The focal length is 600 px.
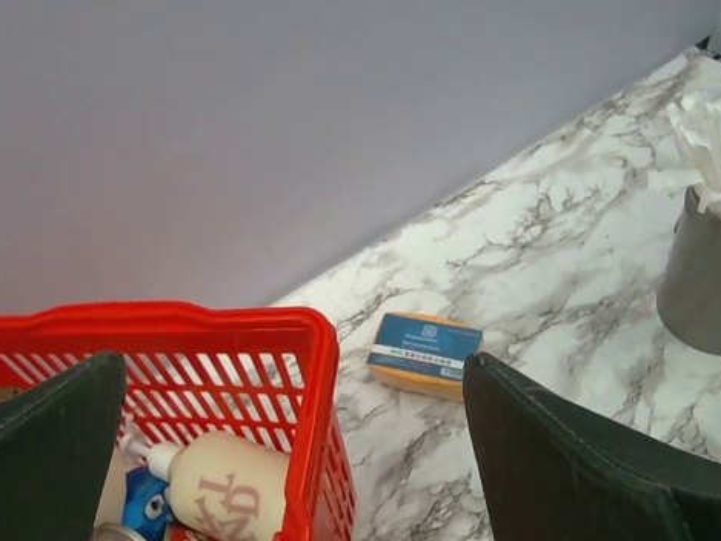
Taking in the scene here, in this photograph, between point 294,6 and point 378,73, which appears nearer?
point 294,6

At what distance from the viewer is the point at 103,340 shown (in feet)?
1.362

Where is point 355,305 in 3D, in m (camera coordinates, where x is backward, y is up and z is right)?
(-0.678, -0.039, -0.006)

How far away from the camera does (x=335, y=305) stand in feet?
2.245

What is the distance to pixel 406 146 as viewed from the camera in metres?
0.679

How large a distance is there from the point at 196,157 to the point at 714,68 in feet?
2.214

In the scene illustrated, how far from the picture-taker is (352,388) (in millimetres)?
611

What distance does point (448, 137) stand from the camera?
0.704 metres

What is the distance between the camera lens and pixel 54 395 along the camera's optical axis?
0.107 m

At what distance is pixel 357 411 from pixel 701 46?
27.83 inches

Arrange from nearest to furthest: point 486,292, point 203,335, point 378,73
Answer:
1. point 203,335
2. point 378,73
3. point 486,292

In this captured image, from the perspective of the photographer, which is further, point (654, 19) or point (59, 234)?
point (654, 19)

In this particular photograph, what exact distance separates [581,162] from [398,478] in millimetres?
444

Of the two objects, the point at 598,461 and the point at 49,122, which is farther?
the point at 49,122

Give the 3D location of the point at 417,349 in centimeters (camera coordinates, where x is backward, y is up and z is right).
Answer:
(-58.5, -7.7, 5.4)

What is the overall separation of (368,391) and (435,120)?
30.7 centimetres

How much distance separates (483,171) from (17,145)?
528 mm

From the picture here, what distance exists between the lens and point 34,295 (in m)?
0.540

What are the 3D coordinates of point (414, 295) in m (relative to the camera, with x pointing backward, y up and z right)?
(-0.670, -0.028, 0.058)

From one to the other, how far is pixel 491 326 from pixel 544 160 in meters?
0.254

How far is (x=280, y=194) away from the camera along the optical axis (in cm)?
62.4

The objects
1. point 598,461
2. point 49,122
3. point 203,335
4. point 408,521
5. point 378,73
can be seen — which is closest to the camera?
point 598,461

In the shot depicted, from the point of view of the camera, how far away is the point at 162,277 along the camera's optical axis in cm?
60.5
